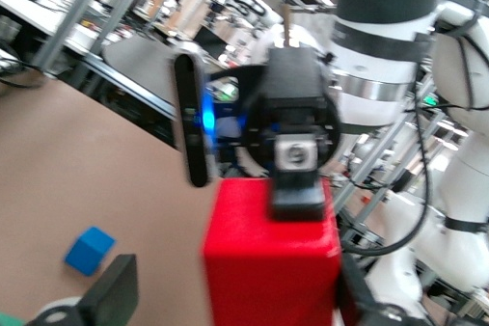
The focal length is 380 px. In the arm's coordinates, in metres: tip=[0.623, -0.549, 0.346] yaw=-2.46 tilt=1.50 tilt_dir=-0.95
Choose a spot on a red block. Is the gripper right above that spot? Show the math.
Red block: pixel (272, 271)
Spot straight below the gripper: (236, 265)
Gap right in the picture: about 0.007 m
Gap up in the picture: about -0.022 m
Picture right, in the arm's axes = (cos(yaw), sin(yaw)) = (cos(-2.46), sin(-2.46)) = (-0.777, -0.630)
Picture up, in the arm's axes = (-sin(yaw), cos(yaw)) = (0.630, -0.777)
Move = gap right * picture right + gap up * picture up = 0.007 * (-0.777, -0.630) + (-0.022) * (0.630, -0.777) = (-0.019, 0.013) m
Goal = tip + move = (0.623, -0.549) + (-0.019, 0.013) = (0.604, -0.536) m
Length of the move = sqrt((-0.019)^2 + 0.013^2) = 0.023 m
Lined up (within 0.02 m)? 0.023 >= 0.02, so no
